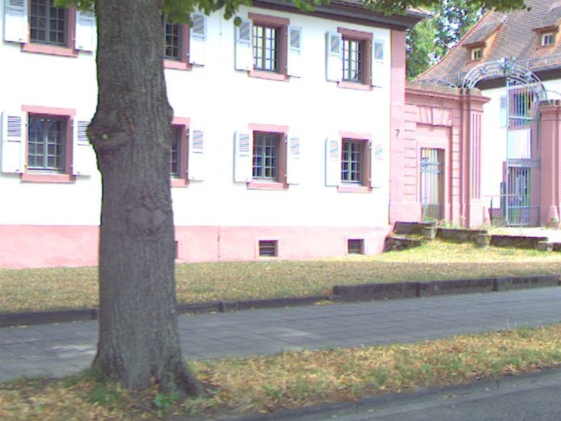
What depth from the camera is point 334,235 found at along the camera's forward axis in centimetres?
2331

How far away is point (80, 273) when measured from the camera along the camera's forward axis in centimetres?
1266

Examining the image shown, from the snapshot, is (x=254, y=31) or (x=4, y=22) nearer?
(x=4, y=22)

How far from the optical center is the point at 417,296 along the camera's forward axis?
38.0 ft

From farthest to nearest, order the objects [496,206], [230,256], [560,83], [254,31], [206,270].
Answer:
[496,206], [560,83], [254,31], [230,256], [206,270]

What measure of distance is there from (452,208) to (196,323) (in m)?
19.2

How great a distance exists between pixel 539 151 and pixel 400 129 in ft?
24.4

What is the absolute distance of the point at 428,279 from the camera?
12.6 m

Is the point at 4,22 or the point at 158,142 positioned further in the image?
the point at 4,22

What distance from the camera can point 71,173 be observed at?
18.3m

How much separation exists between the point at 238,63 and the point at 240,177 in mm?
2978

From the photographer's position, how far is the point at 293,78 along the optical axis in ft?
73.4

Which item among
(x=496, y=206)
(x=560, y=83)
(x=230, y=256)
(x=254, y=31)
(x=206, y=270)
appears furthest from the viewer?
(x=496, y=206)

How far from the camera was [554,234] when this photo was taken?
78.6 feet

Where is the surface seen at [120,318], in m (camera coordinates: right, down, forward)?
(-1.13, 0.73, 5.39)

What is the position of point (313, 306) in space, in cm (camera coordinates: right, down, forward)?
(40, 120, 1037)

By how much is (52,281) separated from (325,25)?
14.1 meters

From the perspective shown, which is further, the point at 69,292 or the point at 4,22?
the point at 4,22

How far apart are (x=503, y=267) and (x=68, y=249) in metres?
9.74

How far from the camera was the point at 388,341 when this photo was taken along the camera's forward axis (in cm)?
775

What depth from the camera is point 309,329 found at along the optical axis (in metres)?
8.68

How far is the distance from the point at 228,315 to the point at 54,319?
2.06m

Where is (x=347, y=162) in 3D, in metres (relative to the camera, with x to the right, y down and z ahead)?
(2.07, -1.49, 25.50)
